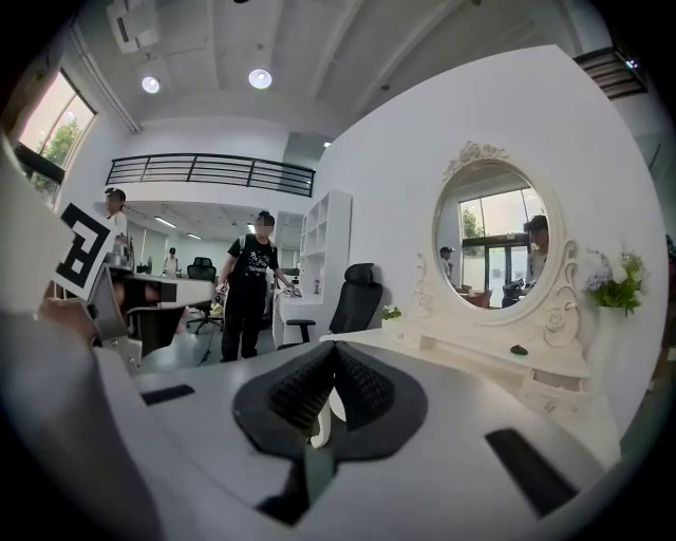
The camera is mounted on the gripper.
Say which is more distant from the camera: the point at column 241, row 351 or the point at column 398, row 232.
Answer: the point at column 241, row 351
Length of the straight line joining the point at column 250, row 171 and the point at column 398, row 232?
Answer: 13.0 ft
How far is the point at column 237, row 243 from me, looking through this camera?
Answer: 4.5 ft
Is the point at column 288, row 216 nearer the camera than the point at column 383, row 213 is?
Answer: no
Given the point at column 314, row 134 and the point at column 250, row 171, return the one farther from the camera.
Answer: the point at column 314, row 134
Quick check: how far is the point at column 314, row 134 from the point at column 288, row 216?
Answer: 8.6 ft
